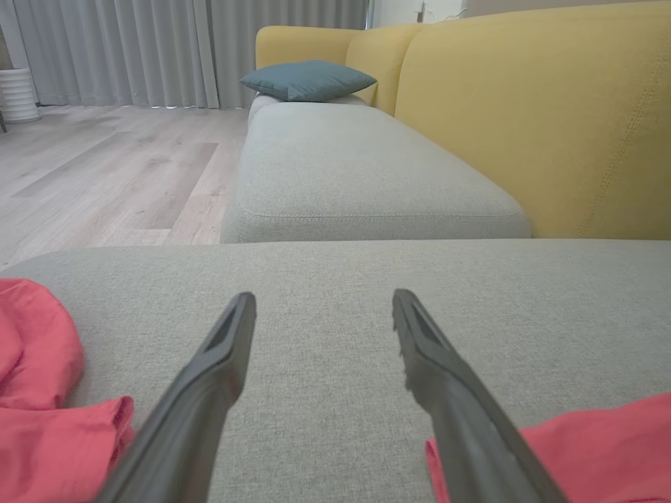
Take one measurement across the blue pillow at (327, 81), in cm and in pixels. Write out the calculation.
Actual size ≈ 66.1 cm
Edge pixels: (240, 81), (376, 81)
Size in pixels = 376 - 240 = 136 px
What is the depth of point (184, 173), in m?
1.71
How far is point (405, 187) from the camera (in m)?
0.63
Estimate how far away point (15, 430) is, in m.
0.17
